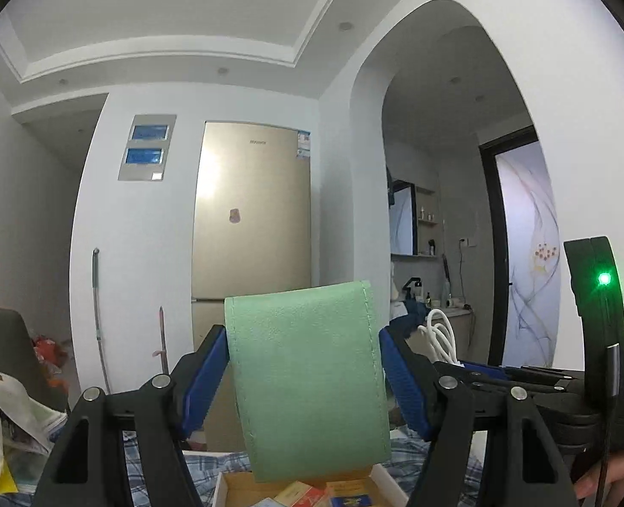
The range from the camera to the surface at (460,220) is 6.6ft.
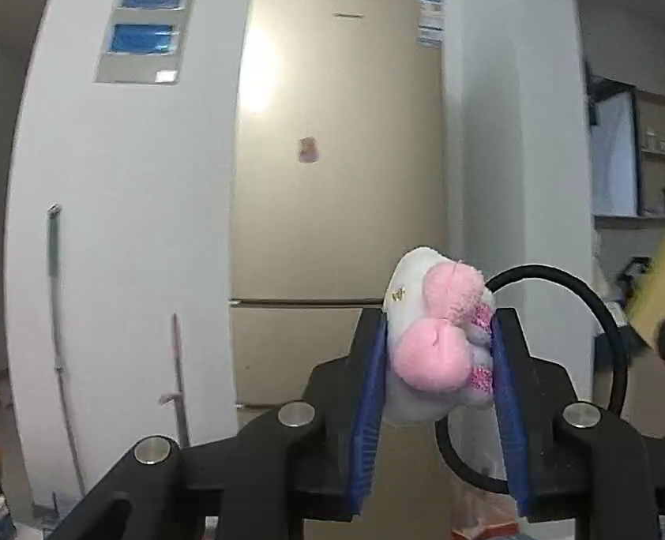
The range from the camera to the surface at (653,410) is 4.4ft.
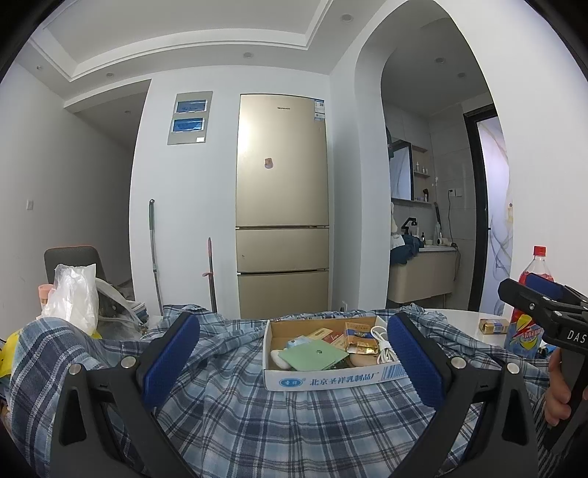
The range from the camera to the surface at (101,234) is 7.6ft.
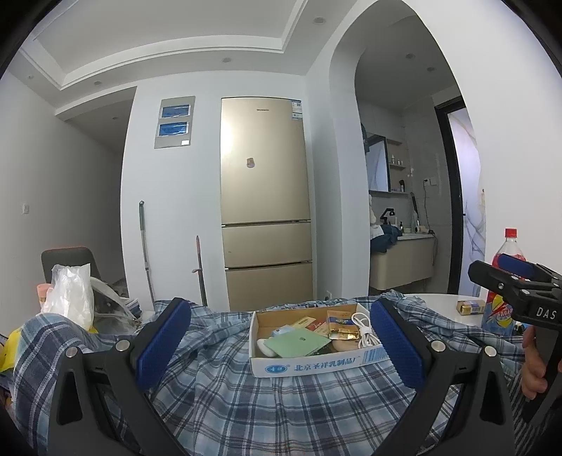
The range from the camera to the surface at (422,106) is 5.6ft.
